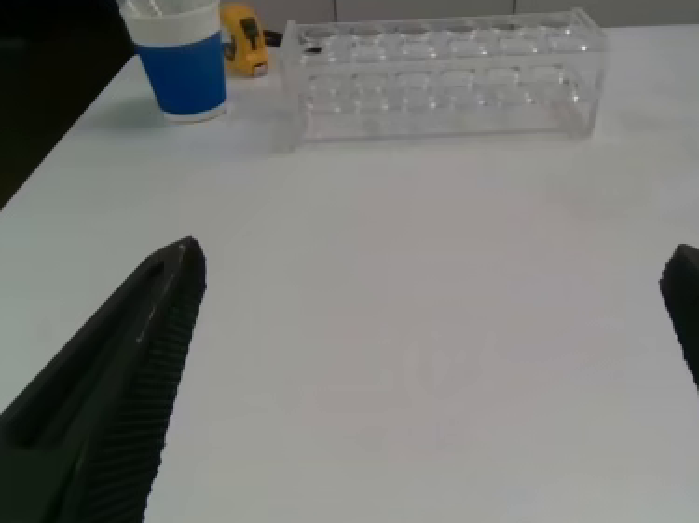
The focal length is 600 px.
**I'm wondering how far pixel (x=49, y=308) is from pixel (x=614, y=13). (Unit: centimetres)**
Just about 118.3 centimetres.

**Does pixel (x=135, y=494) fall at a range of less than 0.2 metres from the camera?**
yes

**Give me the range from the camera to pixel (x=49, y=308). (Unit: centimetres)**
Depth: 35.2 centimetres.

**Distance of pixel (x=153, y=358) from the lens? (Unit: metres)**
Pixel (x=153, y=358) sits about 0.094 metres away.

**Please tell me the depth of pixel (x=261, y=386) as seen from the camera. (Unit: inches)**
About 11.5 inches from the camera.

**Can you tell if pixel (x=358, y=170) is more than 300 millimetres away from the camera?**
yes

